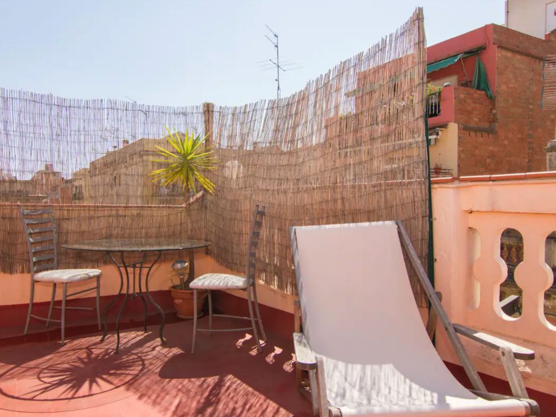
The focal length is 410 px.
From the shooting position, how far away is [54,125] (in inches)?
159

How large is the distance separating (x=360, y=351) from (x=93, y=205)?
319 centimetres

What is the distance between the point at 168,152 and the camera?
4.14 metres

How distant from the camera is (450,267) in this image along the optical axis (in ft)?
8.15

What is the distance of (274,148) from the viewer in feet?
12.1

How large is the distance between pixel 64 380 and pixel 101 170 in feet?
7.49

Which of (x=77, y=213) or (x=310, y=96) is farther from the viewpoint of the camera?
(x=77, y=213)

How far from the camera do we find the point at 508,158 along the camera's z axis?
13.4 m

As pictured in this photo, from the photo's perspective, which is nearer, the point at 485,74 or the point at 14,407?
the point at 14,407

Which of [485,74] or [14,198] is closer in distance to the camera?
[14,198]

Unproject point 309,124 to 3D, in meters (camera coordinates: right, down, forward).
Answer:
(0.25, -0.69, 3.32)

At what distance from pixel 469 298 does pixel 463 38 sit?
13.4 m

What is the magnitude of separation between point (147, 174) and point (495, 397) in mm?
3763

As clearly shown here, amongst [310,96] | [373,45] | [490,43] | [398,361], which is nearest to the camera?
[398,361]

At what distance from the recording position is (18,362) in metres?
2.99

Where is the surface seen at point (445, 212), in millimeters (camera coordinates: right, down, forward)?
(993, 18, 2496)

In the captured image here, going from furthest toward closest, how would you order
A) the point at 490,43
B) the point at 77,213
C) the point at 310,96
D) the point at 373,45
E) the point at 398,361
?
the point at 490,43 → the point at 77,213 → the point at 310,96 → the point at 373,45 → the point at 398,361

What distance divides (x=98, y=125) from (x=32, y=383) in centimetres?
261

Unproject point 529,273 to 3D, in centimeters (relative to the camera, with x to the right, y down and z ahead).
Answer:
(129, 33, 220)

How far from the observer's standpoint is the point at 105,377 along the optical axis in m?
2.78

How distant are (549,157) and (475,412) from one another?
29.1ft

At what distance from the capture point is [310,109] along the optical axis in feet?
10.9

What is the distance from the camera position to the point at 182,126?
4556mm
